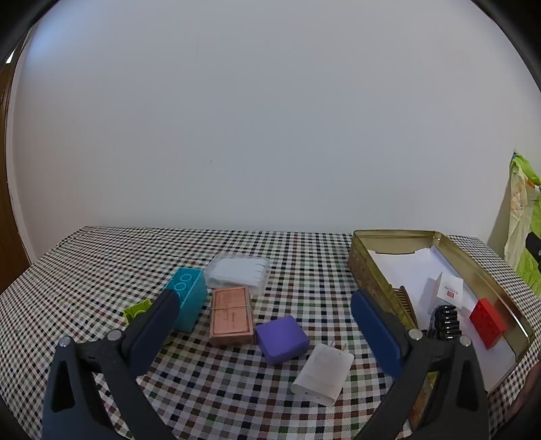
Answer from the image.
Prompt: Now find how far point (140, 270) is from the purple block seen at (281, 339). Reply in plain English.
Response: That's roughly 234 millimetres.

Prompt: Could you check if the purple block seen at (281, 339) is closer to the camera than 310 millimetres?
Response: yes

Prompt: point (210, 60) or point (259, 362) nearer to camera
Reply in plain English.
Response: Point (259, 362) is nearer.

Prompt: From this vantage point, how far off is point (127, 113)? Reply in plain English.
Response: Looks like 318 millimetres.

Prompt: How far away does point (241, 134) sit from the point where this was shot? Reply in plain English.
Response: About 334 millimetres.

Prompt: how far is point (241, 134) from point (259, 362) in real life
Reply in plain English.
Response: The distance is about 335 millimetres.

Prompt: What's the z-distance of point (329, 237) from the camera? Reply in plain English.
Response: 379 millimetres from the camera.

